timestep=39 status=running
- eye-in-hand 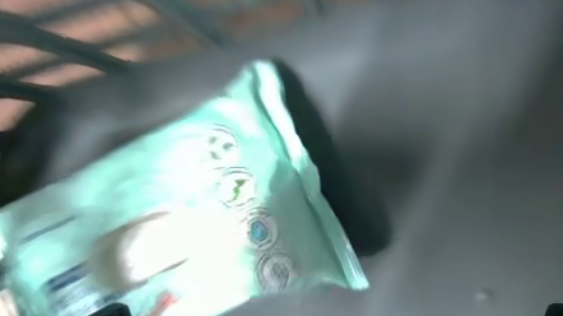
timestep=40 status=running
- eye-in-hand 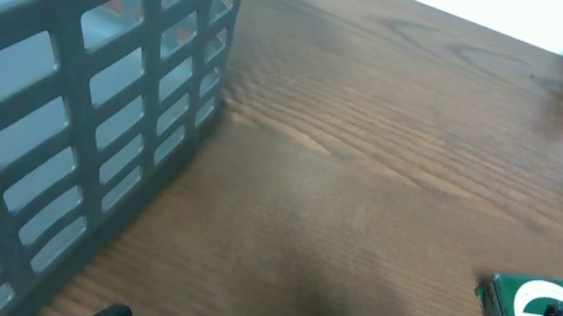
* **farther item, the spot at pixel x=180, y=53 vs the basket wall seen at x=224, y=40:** the basket wall seen at x=224, y=40
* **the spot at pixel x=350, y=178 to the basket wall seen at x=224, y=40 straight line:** 0.137m
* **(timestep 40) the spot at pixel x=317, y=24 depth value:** 0.458m
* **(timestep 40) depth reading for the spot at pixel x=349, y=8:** 0.499m
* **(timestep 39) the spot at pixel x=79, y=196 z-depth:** 0.153m
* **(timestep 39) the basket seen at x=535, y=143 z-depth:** 0.139m
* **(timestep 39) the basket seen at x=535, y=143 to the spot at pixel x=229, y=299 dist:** 0.121m
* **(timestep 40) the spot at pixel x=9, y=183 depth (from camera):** 0.136m
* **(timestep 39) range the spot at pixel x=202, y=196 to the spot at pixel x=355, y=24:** 0.079m
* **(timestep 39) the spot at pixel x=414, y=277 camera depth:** 0.152m
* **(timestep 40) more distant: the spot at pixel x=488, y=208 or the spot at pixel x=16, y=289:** the spot at pixel x=488, y=208
